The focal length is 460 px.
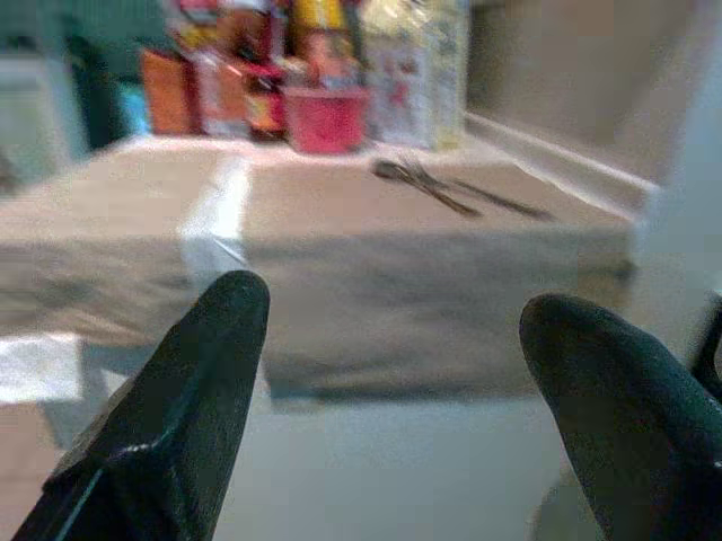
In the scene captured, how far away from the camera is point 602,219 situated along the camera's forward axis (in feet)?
1.351

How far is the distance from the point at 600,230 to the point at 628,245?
1.30 inches

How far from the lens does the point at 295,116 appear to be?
0.611 meters

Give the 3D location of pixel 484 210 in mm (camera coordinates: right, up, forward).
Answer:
(110, 57, 423)

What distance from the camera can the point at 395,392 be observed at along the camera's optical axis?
462 mm

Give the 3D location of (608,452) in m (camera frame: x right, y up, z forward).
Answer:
(0.040, -0.029, 0.075)

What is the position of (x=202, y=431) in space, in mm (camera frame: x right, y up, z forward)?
(-23, -23, 65)

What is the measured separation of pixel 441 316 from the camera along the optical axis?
412 mm

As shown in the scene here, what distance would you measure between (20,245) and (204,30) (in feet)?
1.544

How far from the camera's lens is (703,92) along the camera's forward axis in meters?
0.346

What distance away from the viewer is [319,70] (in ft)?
2.028

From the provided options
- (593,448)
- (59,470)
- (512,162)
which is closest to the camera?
(59,470)

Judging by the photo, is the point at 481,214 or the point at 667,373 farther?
the point at 481,214

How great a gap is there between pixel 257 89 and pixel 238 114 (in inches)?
2.59

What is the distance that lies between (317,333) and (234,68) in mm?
479

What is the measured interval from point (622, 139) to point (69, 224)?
48.7 centimetres

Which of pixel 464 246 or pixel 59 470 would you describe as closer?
pixel 59 470

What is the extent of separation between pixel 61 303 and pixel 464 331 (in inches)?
13.23

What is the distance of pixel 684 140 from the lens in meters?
0.362

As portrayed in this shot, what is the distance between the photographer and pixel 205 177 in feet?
1.625

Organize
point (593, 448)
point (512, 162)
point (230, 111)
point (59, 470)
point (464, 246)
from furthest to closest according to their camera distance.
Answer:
point (230, 111) > point (512, 162) > point (464, 246) > point (593, 448) > point (59, 470)

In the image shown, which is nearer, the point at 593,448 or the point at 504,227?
the point at 593,448

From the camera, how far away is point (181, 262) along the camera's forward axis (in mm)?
350
